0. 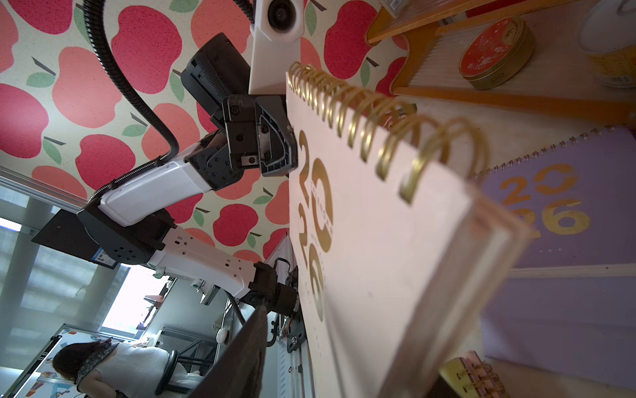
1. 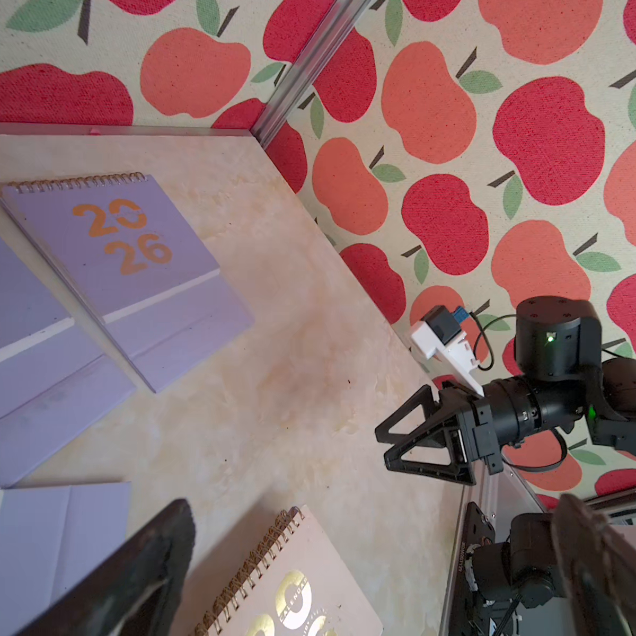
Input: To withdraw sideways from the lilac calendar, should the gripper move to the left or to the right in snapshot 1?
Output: Right
